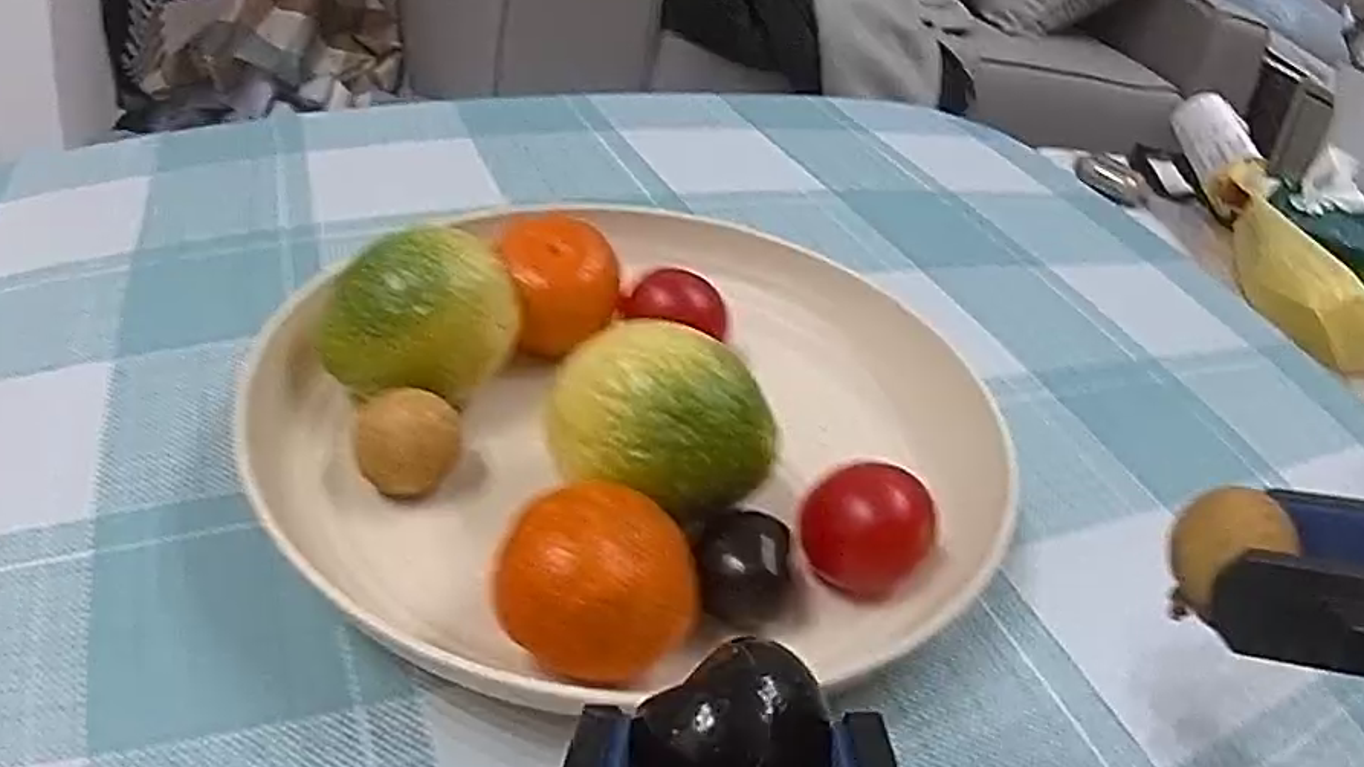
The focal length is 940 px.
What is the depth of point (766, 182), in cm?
41.3
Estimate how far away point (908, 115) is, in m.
0.538
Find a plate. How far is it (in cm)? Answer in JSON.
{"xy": [845, 359], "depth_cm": 29.1}
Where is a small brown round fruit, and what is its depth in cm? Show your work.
Position in the image: (404, 428)
Opposite edges: (407, 388), (407, 498)
Size in pixels = 498 - 388 = 110 px
Real size: about 2.6 cm
Distance from the camera = focal length * real size / size in pixels = 940 * 2.6 / 110 = 22.2 cm
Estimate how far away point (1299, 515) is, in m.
0.165
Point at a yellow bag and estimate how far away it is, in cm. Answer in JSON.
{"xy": [1294, 283], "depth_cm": 58.6}
